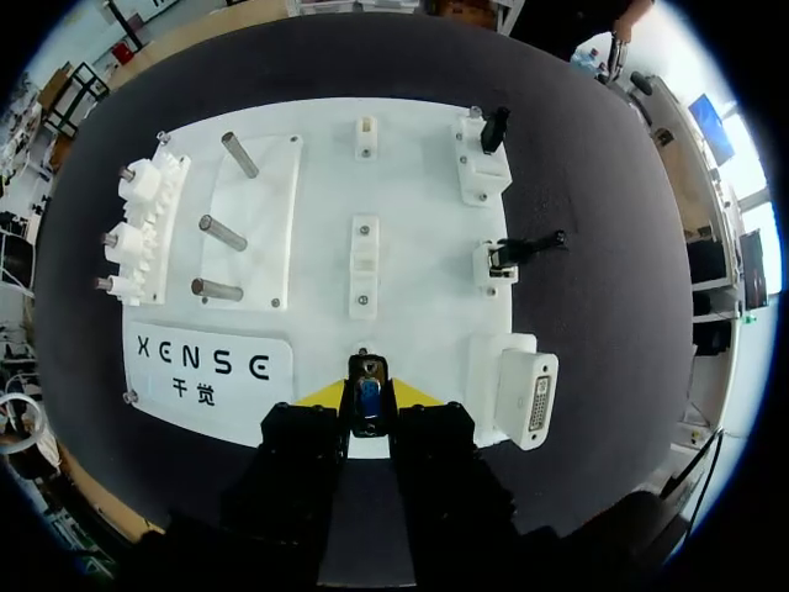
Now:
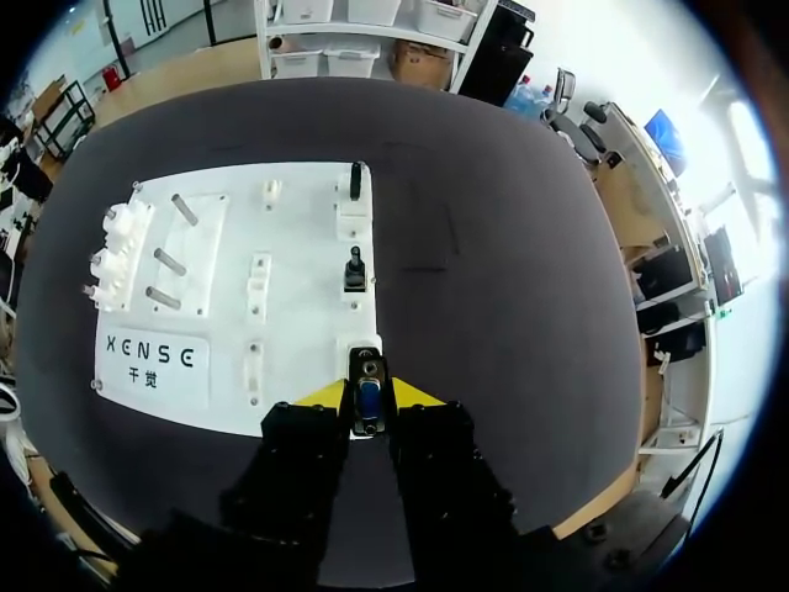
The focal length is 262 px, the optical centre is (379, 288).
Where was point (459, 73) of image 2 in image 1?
[504, 27]
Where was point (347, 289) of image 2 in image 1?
[492, 270]
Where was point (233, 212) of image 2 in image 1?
[312, 160]
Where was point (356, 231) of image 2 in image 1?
[488, 194]
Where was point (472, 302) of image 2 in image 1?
[591, 289]
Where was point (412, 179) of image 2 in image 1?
[527, 137]
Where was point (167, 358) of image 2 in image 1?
[227, 367]
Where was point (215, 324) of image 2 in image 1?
[299, 320]
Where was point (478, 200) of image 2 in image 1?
[588, 171]
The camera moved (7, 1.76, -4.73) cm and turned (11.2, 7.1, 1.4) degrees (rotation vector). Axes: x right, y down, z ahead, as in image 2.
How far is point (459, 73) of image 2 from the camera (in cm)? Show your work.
In image 1: (504, 27)
Lens distortion: too large to triangulate
Depth by eye ~ 100.8 cm
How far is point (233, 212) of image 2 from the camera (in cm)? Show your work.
In image 1: (312, 160)
Lens distortion: too large to triangulate
Depth by eye ~ 21.0 cm
